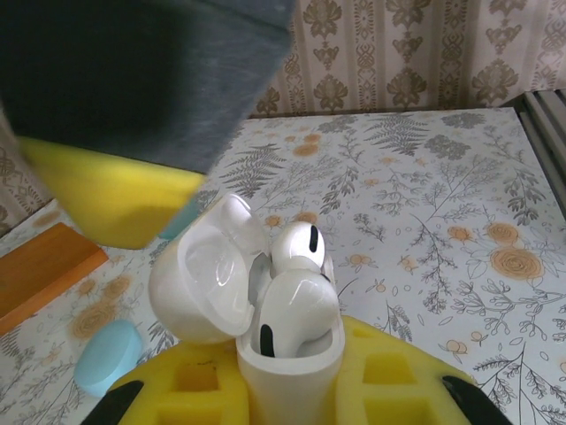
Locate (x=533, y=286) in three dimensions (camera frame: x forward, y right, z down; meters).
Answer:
(0.281, 0.204, 0.060)

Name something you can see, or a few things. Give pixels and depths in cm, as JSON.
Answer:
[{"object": "blue case", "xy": [107, 357], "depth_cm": 27.1}, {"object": "white charging case", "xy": [285, 383], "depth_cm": 5.8}]

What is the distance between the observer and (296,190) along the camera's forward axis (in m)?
0.46

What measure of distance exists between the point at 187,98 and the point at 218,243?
2.9 centimetres

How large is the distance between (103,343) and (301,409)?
278 millimetres

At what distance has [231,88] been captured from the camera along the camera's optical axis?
0.07 metres

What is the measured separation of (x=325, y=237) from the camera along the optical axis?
375 millimetres

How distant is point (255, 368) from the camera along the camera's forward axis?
59 millimetres

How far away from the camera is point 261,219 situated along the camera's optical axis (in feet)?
1.39

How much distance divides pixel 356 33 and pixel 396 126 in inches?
7.19

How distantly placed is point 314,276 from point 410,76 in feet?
2.09

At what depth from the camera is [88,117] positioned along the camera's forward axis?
0.06m

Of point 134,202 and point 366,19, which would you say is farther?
point 366,19

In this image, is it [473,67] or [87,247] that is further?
[473,67]

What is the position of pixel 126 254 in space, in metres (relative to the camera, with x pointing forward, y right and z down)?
(0.414, -0.193, 0.050)

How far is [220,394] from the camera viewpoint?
0.06 m

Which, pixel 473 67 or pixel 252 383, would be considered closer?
pixel 252 383

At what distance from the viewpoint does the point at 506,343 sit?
0.25m
